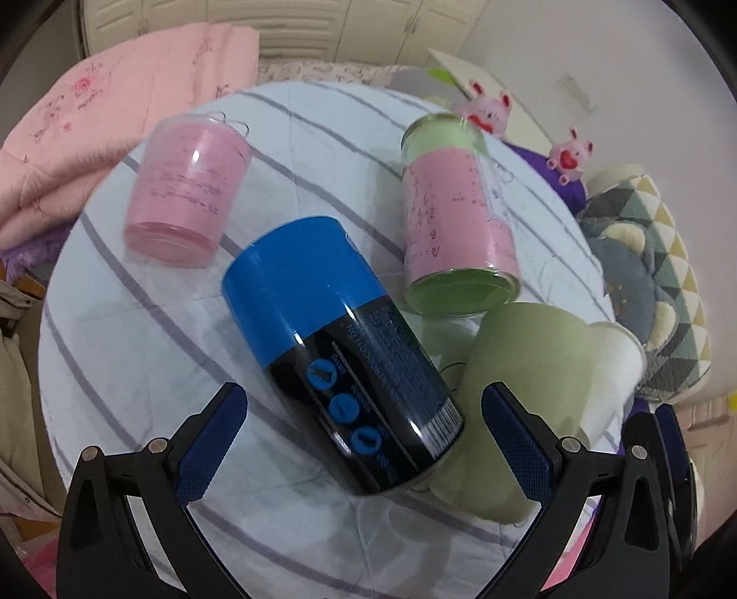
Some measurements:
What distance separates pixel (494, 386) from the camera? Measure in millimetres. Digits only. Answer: 97
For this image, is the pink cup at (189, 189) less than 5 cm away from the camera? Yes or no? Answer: No.
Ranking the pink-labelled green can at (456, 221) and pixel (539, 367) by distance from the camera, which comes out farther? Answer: pink-labelled green can at (456, 221)
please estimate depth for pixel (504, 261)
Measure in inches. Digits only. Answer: 5.0
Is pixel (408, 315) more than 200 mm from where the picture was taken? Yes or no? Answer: No.
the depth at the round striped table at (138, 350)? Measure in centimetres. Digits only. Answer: 12.0
